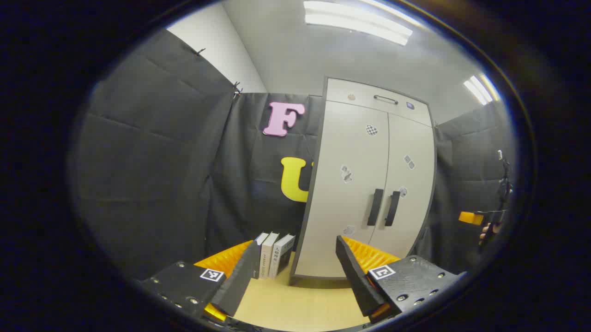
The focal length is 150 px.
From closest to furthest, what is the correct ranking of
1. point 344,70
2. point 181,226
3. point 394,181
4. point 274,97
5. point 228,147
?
point 394,181, point 181,226, point 228,147, point 274,97, point 344,70

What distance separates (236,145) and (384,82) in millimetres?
2525

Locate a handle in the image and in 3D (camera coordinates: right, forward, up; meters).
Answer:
(385, 99), at (0.418, 0.511, 0.356)

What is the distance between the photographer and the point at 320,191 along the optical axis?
0.494 m

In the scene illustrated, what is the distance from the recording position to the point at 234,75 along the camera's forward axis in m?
1.437

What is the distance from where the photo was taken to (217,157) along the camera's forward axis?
3.275 feet

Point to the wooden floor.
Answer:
(300,299)

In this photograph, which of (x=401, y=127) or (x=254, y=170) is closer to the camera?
(x=401, y=127)

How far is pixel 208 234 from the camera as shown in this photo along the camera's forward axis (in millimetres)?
909

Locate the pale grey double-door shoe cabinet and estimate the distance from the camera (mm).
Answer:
(369, 184), 475 mm

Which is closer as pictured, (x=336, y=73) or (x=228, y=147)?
(x=228, y=147)

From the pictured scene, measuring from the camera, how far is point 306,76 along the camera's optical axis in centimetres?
211.3

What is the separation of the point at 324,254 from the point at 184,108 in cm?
113.2

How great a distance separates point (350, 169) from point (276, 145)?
68.2cm

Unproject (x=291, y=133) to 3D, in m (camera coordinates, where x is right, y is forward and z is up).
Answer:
(-0.026, 1.067, 0.292)

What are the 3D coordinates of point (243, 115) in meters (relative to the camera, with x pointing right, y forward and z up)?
(-0.423, 1.100, 0.491)

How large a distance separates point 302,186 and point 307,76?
7.414 ft

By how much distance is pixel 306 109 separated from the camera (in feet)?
3.601

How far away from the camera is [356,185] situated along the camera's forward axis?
18.91 inches

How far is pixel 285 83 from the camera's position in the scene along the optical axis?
2411mm
